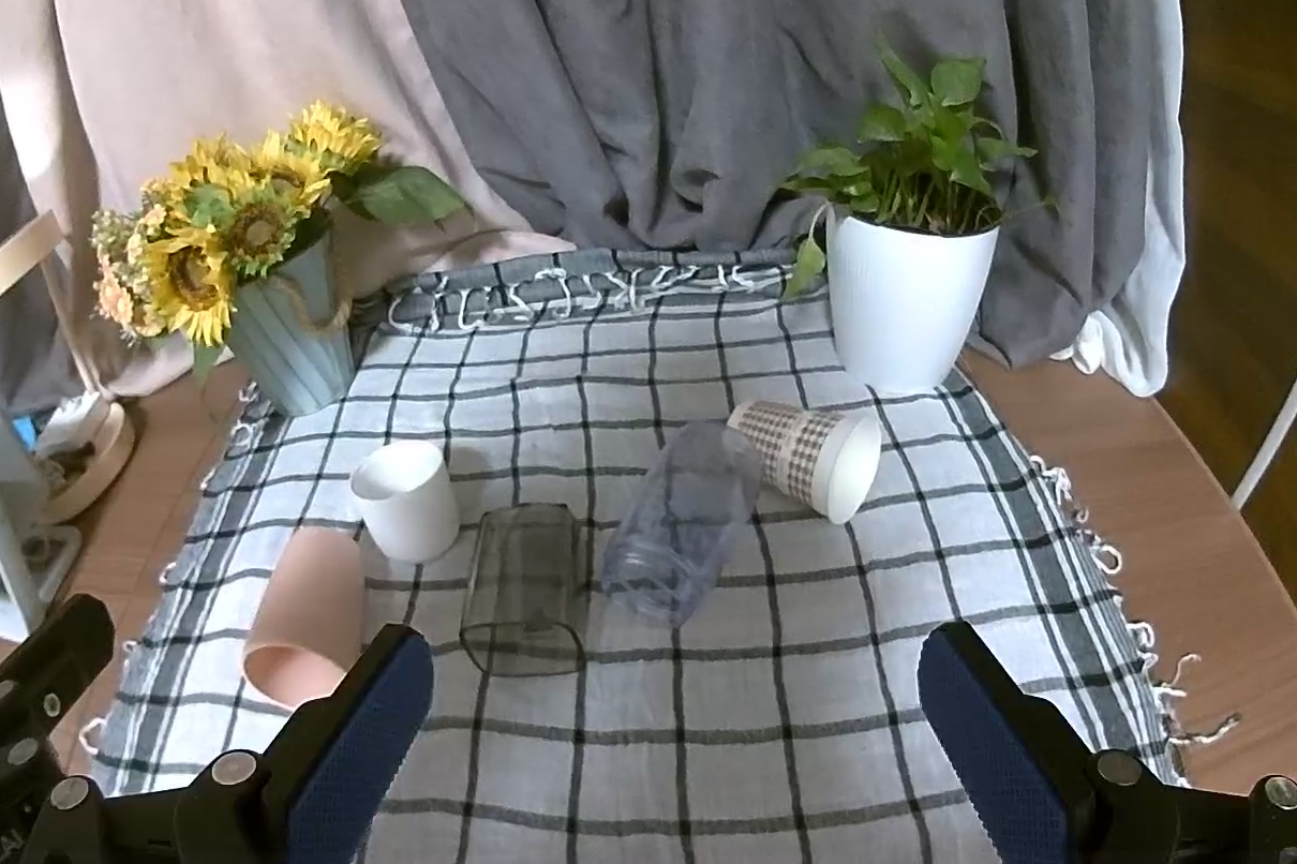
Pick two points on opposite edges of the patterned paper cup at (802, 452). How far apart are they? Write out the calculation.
Actual size ~ 5.9 cm
Edges: (798, 500), (807, 409)
Apparent size = sqrt((807 - 798)**2 + (500 - 409)**2) = 91 px
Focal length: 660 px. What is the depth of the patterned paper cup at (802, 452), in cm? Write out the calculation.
Distance from the camera = focal length * actual size / apparent size = 660 * 5.9 / 91 = 42.8 cm
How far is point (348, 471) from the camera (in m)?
0.502
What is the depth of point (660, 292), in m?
0.646
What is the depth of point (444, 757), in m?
0.325
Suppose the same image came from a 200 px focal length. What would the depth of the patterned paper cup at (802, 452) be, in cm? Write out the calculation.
Distance from the camera = focal length * actual size / apparent size = 200 * 5.9 / 91 = 13.0 cm
